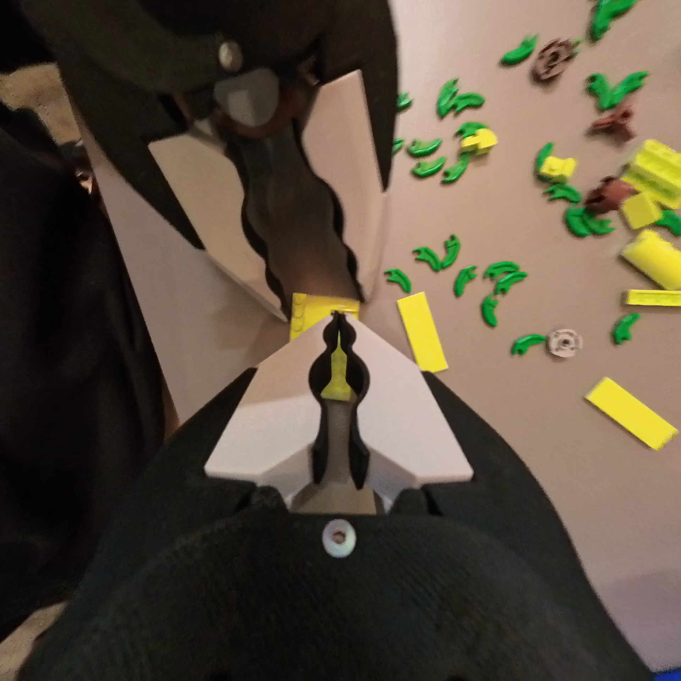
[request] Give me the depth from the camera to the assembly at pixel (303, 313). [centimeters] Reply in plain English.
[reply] The distance between the lens and the assembly at pixel (303, 313) is 17.4 centimeters.
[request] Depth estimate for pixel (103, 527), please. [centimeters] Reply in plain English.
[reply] In this image, the depth of pixel (103, 527) is roughly 20.1 centimeters.
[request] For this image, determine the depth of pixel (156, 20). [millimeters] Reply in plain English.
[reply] The camera is separated from pixel (156, 20) by 73 millimeters.
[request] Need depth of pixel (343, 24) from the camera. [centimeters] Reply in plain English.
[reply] Pixel (343, 24) has a depth from the camera of 8.3 centimeters.
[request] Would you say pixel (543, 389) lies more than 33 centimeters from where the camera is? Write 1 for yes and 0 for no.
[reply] 0
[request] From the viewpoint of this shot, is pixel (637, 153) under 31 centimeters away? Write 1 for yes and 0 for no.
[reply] 1
